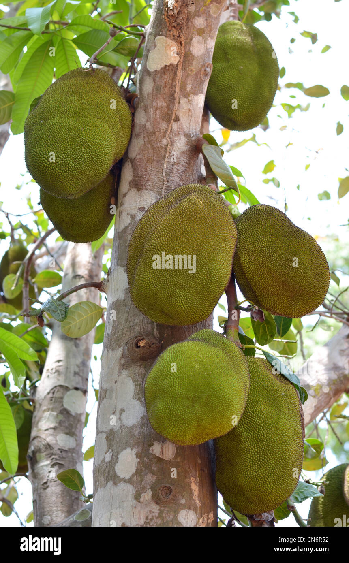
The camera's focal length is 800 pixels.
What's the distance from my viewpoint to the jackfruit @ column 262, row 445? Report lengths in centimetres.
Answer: Around 195.8 centimetres.
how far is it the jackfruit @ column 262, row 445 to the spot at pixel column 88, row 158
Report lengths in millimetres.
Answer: Roughly 897 millimetres in a straight line.
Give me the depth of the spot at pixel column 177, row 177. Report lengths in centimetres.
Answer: It's 228.3 centimetres away.
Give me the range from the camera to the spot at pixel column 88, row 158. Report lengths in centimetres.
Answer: The spot at pixel column 88, row 158 sits about 220.3 centimetres away.
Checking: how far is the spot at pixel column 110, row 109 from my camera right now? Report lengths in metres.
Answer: Looks like 2.299 metres.
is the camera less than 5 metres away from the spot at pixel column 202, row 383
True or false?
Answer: True
